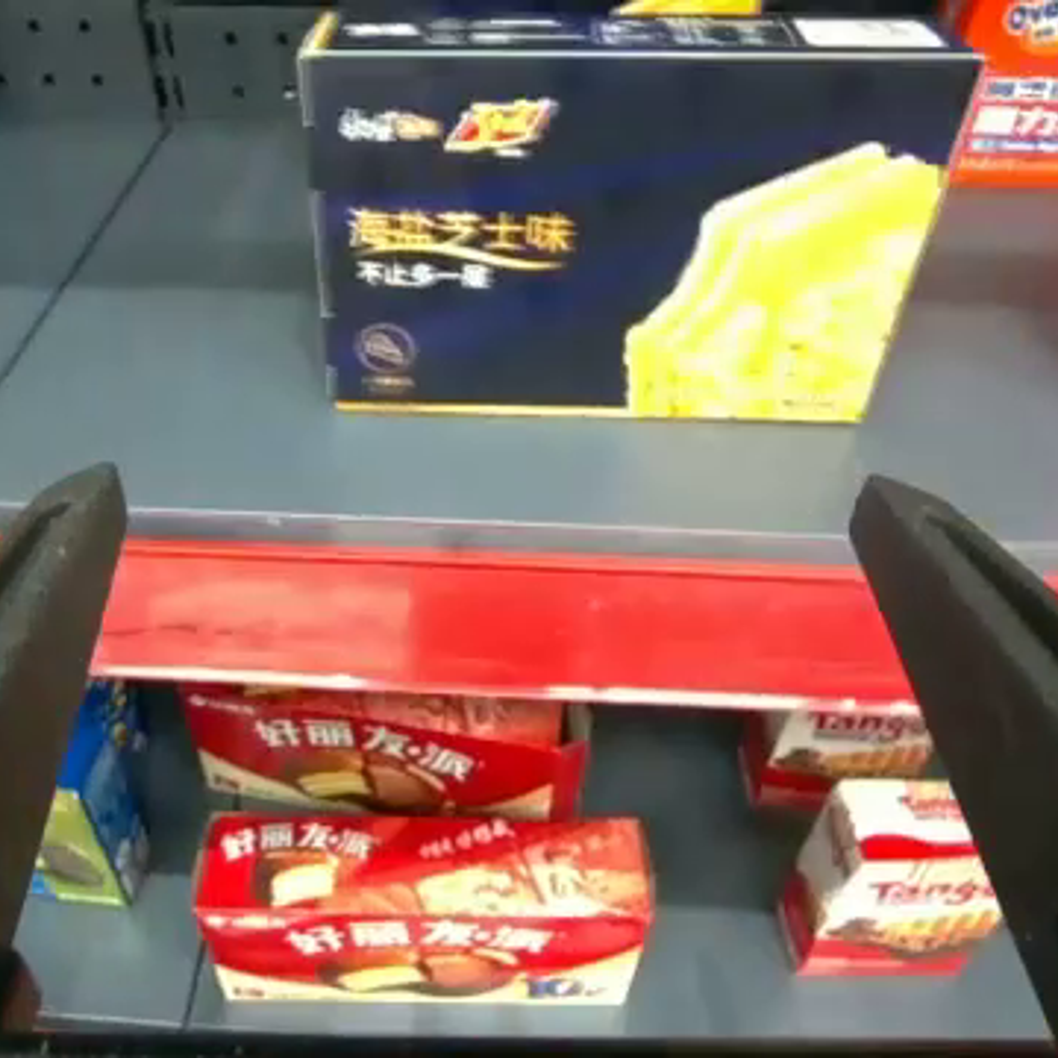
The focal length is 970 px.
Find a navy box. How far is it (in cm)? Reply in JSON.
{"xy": [636, 218], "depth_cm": 27.0}
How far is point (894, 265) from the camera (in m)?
0.283
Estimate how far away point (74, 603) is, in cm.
10.5
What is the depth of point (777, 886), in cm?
63.1
